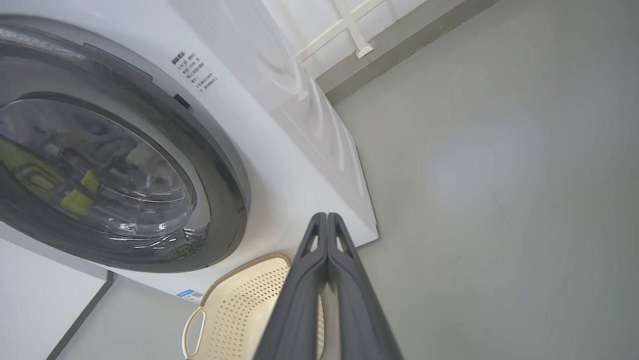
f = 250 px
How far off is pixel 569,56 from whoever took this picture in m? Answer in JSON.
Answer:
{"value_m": 0.531}
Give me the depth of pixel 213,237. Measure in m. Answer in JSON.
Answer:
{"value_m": 0.430}
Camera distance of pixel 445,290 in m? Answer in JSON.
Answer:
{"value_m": 0.401}
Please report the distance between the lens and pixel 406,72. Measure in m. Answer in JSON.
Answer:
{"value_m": 0.933}
